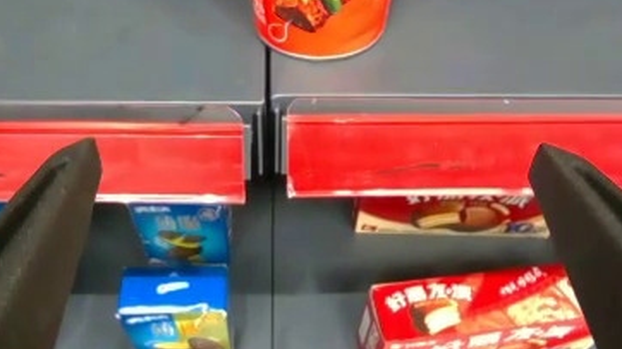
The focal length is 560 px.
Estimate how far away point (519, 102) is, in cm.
24.3
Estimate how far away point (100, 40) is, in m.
0.276
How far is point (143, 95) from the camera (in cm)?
25.3
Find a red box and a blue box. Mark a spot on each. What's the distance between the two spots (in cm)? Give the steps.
Red box: at (451, 324), depth ≈ 46.3 cm
Blue box: at (172, 303), depth ≈ 45.2 cm
Offset in the image plane ≈ 22.8 cm
Depth offset = 46.3 - 45.2 = 1.1 cm
Distance = sqrt(offset in the image plane^2 + depth offset^2) = sqrt(22.8^2 + 1.1^2) = 22.8 cm
